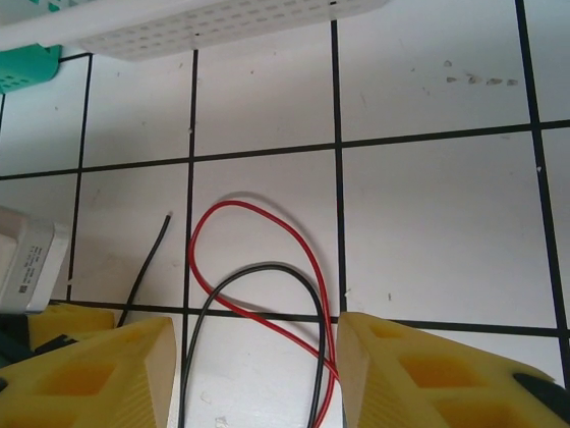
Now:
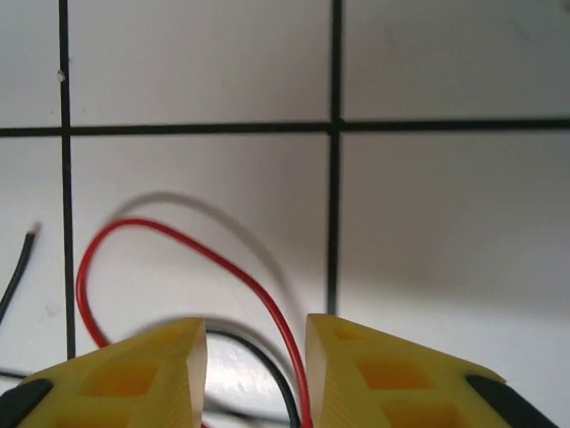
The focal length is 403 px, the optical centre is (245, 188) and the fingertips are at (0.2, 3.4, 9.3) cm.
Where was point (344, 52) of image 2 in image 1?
[340, 107]
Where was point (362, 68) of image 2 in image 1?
[350, 115]
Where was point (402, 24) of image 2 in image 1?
[369, 93]
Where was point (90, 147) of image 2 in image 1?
[203, 167]
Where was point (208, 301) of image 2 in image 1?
[267, 252]
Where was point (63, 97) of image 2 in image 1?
[191, 141]
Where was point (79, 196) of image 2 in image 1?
[196, 195]
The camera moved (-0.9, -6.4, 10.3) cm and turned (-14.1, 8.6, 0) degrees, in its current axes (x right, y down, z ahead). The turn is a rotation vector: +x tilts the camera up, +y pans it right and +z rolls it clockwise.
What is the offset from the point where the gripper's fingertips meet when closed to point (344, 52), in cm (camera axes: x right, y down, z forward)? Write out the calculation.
In image 1: (340, 107)
Lens distortion: small
Corrected for the turn = (340, 107) rotated by (14.1, -8.6, 0) degrees = (283, -1)
Shift in x = 283 − 344 = -61 px
Pixels from centre = 283 − 245 = 38 px
Depth = (focal length × move right − pixels from centre × move ahead) / shift = (403 × (-0.9) − 38 × 10.3) / (-61) = (-362.7 − 391.4) / (-61) = -754.1 / (-61) = 12.4 cm
Right of the camera = (x − centre x) × depth / focal length = (344 − 245) × 12.4 / 403 = 3.0 cm
Down from the camera = (y − centre y) × depth / focal length = (52 − 188) × 12.4 / 403 = -4.2 cm
Offset = (right, down, depth) − fingertips = (3.0, -4.2, 12.4) − (0.2, 3.4, 9.3) = (2.8, -7.6, 3.1) cm
If I closed now, would that point be between the fingertips? no
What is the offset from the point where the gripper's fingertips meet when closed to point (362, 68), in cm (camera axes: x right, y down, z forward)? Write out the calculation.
In image 1: (350, 115)
Lens distortion: small
Corrected for the turn = (350, 115) rotated by (14.1, -8.6, 0) degrees = (293, 9)
Shift in x = 293 − 362 = -69 px
Pixels from centre = 293 − 245 = 48 px
Depth = (focal length × move right − pixels from centre × move ahead) / shift = (403 × (-0.9) − 48 × 10.3) / (-69) = (-362.7 − 494.4) / (-69) = -857.1 / (-69) = 12.4 cm
Right of the camera = (x − centre x) × depth / focal length = (362 − 245) × 12.4 / 403 = 3.6 cm
Down from the camera = (y − centre y) × depth / focal length = (68 − 188) × 12.4 / 403 = -3.7 cm
Offset = (right, down, depth) − fingertips = (3.6, -3.7, 12.4) − (0.2, 3.4, 9.3) = (3.4, -7.1, 3.1) cm
If I closed now, would that point be between the fingertips? no
